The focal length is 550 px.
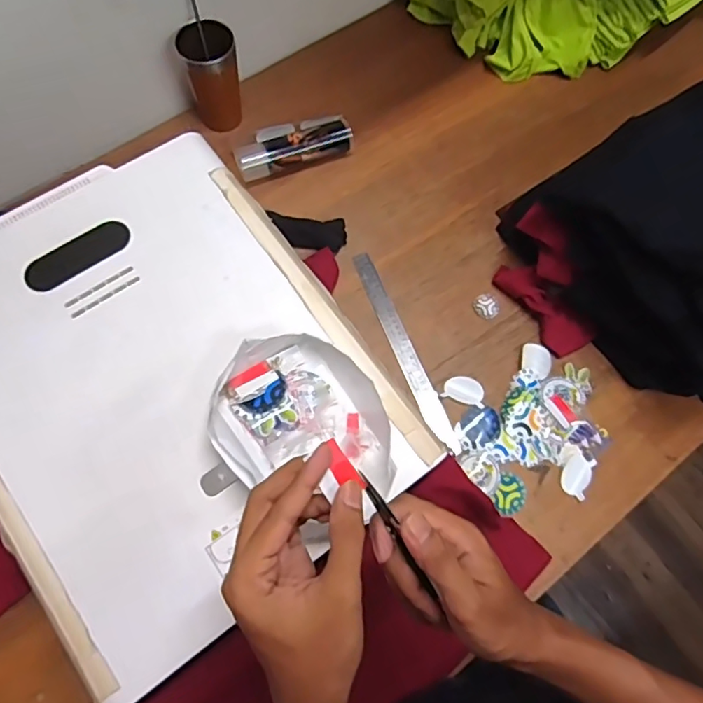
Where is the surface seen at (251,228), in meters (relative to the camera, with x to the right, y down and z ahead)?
(-0.118, -0.145, 0.651)

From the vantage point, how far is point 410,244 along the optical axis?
33.60 inches

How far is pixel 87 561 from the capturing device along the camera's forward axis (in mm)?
529

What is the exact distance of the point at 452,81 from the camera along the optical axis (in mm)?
971

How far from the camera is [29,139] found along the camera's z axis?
101.0 centimetres

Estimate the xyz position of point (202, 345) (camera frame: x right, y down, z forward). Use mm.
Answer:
(-161, -6, 598)

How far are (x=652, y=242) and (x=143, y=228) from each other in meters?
0.58

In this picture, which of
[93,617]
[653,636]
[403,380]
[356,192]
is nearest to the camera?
[93,617]

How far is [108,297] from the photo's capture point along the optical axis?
24.24 inches

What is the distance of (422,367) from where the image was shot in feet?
2.58

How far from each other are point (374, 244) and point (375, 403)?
35.7 centimetres

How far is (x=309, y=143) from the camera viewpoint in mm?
860

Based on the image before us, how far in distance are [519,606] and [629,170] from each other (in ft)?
1.62

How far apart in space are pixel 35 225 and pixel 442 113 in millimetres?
652

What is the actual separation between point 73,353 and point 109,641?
288 millimetres

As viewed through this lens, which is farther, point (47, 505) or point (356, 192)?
point (356, 192)

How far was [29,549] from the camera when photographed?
530 millimetres

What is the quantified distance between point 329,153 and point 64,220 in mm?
411

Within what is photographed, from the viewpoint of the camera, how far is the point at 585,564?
144.1 cm

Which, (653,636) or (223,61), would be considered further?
(653,636)

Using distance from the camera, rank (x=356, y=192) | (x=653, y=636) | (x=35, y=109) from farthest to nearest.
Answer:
(x=653, y=636)
(x=35, y=109)
(x=356, y=192)

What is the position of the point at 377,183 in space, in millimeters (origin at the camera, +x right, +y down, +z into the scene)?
(40, -264, 872)

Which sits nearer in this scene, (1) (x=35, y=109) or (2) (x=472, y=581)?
(2) (x=472, y=581)
